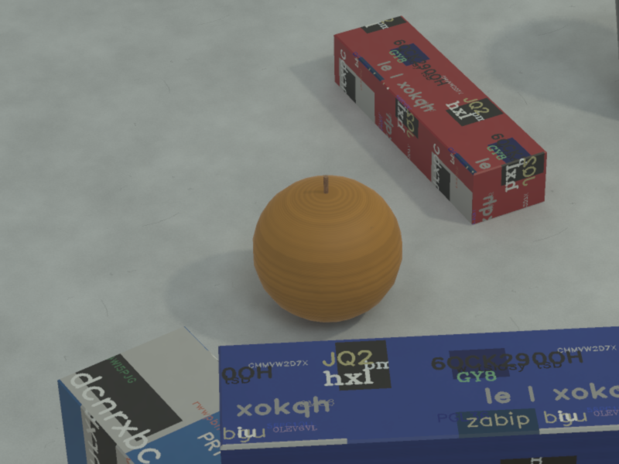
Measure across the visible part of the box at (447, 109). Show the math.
True size ≈ 5.8 cm
Endpoints: (403, 152), (474, 84)
Size in the image = √((474 − 403)² + (152 − 84)²) = 98 px
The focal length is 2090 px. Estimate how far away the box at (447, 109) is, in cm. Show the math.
Distance from the camera = focal length × true size / size in the image = 2090 × 5.8 / 98 = 123.7 cm
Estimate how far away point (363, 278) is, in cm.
107.4
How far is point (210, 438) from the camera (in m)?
0.815
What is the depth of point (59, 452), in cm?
103.8
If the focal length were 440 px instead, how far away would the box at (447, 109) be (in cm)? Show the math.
Distance from the camera = focal length × true size / size in the image = 440 × 5.8 / 98 = 26.0 cm
